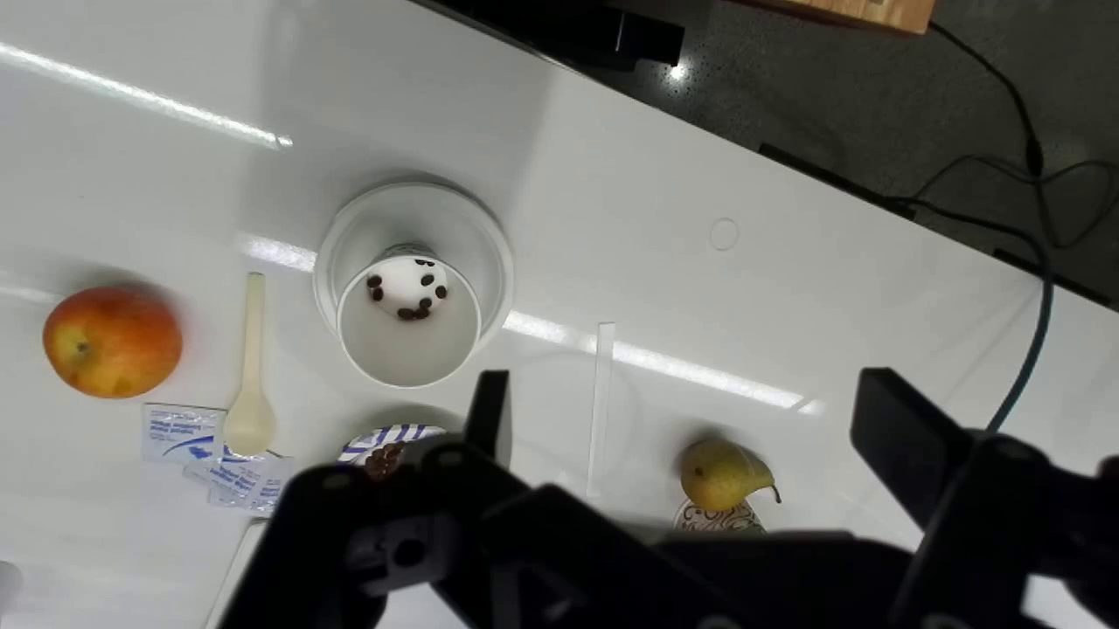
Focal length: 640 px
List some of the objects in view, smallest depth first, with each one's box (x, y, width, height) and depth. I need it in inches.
red apple: [43, 287, 139, 111]; 16.1 in
white plate: [313, 183, 201, 164]; 19.0 in
white blue packet: [142, 404, 84, 61]; 19.4 in
white paper cup: [337, 243, 144, 145]; 19.4 in
blue white patterned bowl: [337, 424, 109, 42]; 19.7 in
cream plastic spoon: [222, 273, 53, 183]; 19.7 in
white plastic stick: [587, 322, 28, 175]; 22.2 in

